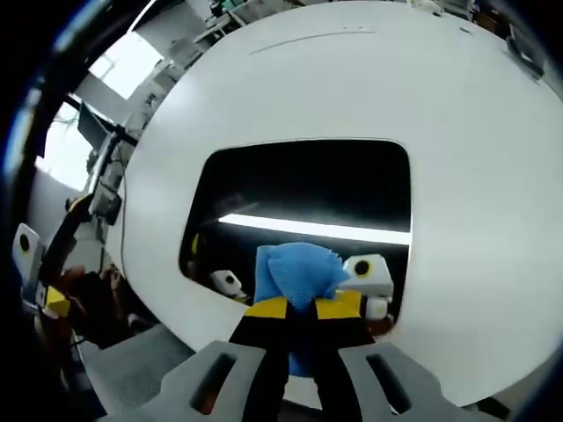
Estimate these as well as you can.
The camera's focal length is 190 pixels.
Out of point [345, 311] and point [205, 345], which is closer in? Answer in JSON. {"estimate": "point [345, 311]"}
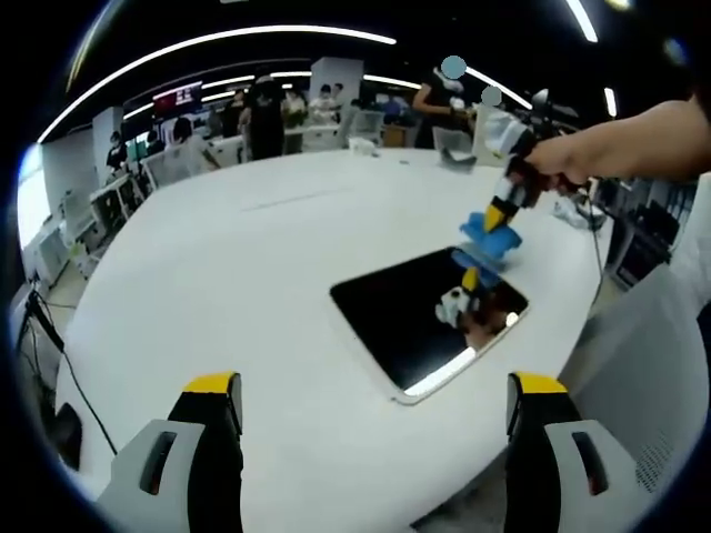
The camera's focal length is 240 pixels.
Out of point [493, 144] and point [338, 128], which is closer in? Answer in JSON. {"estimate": "point [493, 144]"}
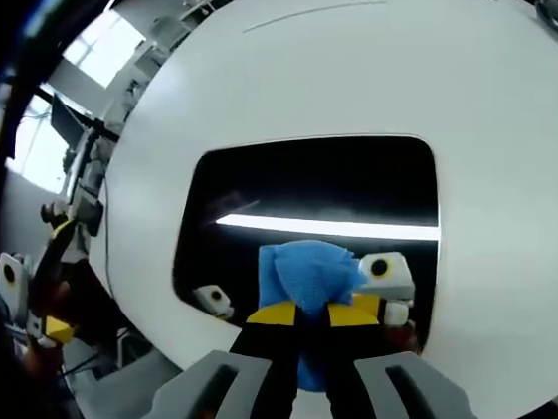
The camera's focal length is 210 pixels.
Out of point [453, 155] and point [157, 295], which is closer in? Answer in JSON. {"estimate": "point [453, 155]"}
